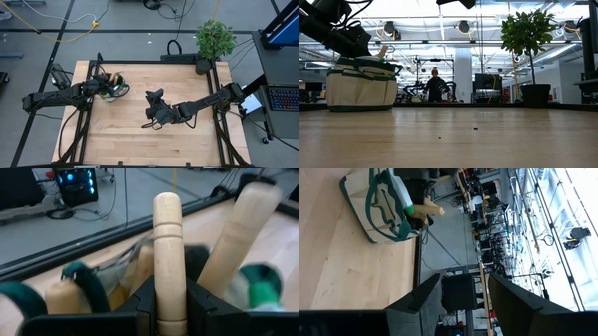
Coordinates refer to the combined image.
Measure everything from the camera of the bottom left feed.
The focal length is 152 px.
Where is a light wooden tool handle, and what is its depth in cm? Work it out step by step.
Pixel: (168, 238)
Opposite edges: (153, 265), (184, 263)
Size in the image = sqrt((184 - 153)**2 + (265 - 263)**2) = 31 px
Physical size ~ 1.7 cm
Distance from the camera = focal length * physical size / size in the image = 152 * 1.7 / 31 = 8.3 cm
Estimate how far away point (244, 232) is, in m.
0.101
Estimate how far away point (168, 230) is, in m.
0.084
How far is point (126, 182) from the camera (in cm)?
307.8
